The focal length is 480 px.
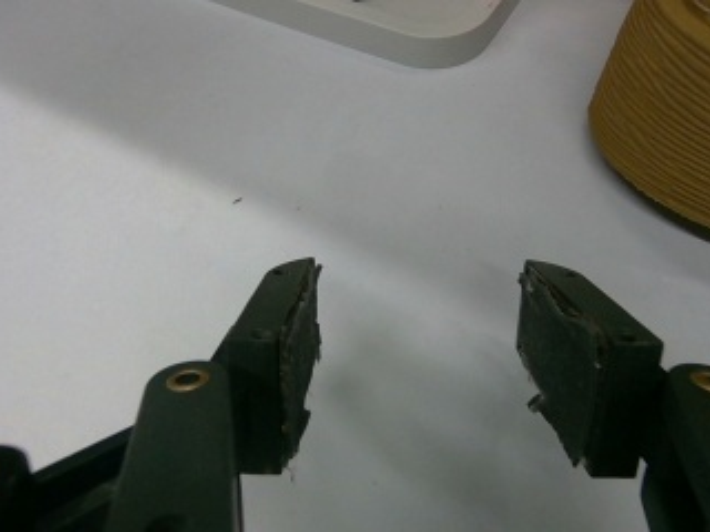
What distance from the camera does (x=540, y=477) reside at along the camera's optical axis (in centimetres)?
10.1

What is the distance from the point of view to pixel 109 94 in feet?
0.571

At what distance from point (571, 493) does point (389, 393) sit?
0.044 m

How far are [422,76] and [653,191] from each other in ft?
0.273

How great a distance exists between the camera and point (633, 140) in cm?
12.1

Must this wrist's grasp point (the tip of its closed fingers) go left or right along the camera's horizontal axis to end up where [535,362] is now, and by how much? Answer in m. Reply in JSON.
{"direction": "right", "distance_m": 0.019}

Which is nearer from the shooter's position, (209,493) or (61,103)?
(209,493)

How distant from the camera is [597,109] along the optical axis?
0.445 ft

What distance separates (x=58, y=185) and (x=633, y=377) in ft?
0.538

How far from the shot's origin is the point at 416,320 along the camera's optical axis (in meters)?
0.121

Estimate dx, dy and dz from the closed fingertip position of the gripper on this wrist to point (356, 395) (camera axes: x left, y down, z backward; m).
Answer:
(0.014, 0.024, -0.001)

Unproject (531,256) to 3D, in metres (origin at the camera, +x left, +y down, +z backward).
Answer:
(-0.047, -0.003, -0.127)

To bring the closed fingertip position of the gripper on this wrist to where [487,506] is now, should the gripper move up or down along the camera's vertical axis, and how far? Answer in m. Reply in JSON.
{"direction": "down", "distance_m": 0.044}

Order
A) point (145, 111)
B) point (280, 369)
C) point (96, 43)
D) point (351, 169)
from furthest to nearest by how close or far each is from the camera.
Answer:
point (96, 43) > point (145, 111) > point (351, 169) > point (280, 369)

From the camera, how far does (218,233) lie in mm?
140

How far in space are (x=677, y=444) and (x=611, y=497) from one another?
0.051 meters

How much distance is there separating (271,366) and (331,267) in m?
0.064

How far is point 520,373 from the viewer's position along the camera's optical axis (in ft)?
0.367

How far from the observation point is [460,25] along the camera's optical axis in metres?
0.159

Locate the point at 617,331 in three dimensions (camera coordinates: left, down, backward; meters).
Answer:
(-0.037, 0.009, -0.066)

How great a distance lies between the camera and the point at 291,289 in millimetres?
83

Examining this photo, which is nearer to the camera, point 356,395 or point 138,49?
point 356,395

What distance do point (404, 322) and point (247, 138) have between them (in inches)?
3.21

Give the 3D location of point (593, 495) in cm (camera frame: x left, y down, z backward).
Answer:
(-5.0, 4.8, -9.8)

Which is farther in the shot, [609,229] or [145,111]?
[145,111]

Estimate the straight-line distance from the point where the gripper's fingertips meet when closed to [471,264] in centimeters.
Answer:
2.4

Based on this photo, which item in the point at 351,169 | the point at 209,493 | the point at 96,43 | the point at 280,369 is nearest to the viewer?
the point at 209,493
